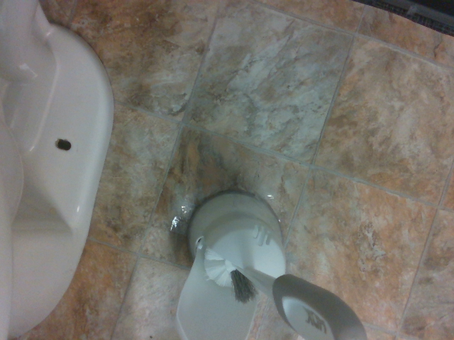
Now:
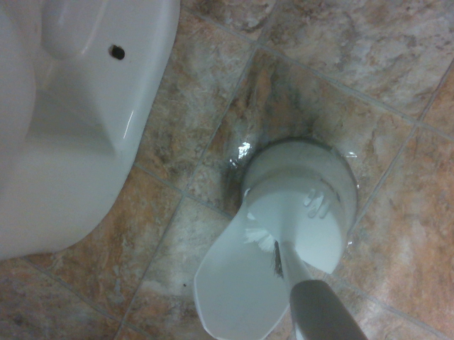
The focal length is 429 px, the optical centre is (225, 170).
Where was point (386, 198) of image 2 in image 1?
[301, 226]
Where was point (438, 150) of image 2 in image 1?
[330, 183]
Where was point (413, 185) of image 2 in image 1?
[317, 212]
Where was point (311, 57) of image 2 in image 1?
[225, 128]
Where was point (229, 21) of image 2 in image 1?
[157, 109]
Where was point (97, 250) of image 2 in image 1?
[62, 325]
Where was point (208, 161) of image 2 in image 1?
[156, 222]
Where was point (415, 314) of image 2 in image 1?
hidden
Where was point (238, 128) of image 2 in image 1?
[178, 191]
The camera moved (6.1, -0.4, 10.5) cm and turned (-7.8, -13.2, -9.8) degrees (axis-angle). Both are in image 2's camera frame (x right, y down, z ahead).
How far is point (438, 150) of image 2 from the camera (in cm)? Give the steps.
In image 1: (330, 183)
Lens distortion: small
Without the rotation = (330, 183) rotated by (7.8, 13.2, 9.8) degrees = (444, 151)
Shift in x = 444 - 438 = 6 px, too small to triangulate
Depth ≈ 47.4 cm
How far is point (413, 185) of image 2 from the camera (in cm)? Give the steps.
In image 1: (317, 212)
Lens distortion: small
Without the rotation = (317, 212) rotated by (7.8, 13.2, 9.8) degrees = (422, 179)
Shift in x = 422 - 413 = 9 px, too small to triangulate
Depth ≈ 48.6 cm
